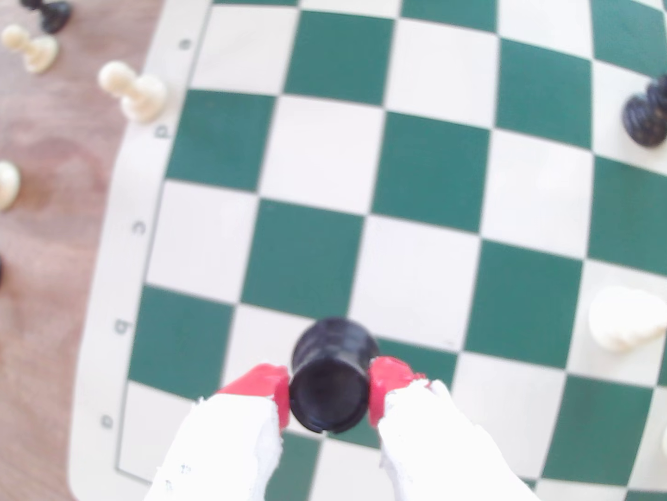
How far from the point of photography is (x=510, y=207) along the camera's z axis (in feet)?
0.58

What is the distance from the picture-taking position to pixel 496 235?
176mm

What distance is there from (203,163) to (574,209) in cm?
12.8

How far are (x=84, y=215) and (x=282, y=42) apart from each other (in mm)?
99

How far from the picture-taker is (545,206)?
0.572 feet

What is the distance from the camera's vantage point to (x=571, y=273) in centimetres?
17.1

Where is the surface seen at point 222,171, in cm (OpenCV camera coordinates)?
(-3.8, -2.7, 19.3)

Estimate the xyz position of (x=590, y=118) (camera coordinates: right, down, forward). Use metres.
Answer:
(0.090, -0.046, 0.175)

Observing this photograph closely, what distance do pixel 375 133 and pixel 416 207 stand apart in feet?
0.09

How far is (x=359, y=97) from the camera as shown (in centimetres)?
18.8

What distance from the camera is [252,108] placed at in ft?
0.64

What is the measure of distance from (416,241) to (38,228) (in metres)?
0.15

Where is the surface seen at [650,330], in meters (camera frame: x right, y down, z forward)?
(0.085, 0.021, 0.129)

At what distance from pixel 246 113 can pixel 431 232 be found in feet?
0.25

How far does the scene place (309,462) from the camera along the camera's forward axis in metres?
0.18

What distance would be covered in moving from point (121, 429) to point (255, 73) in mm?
139

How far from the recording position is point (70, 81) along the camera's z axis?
0.691 feet

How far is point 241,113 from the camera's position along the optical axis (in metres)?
0.20
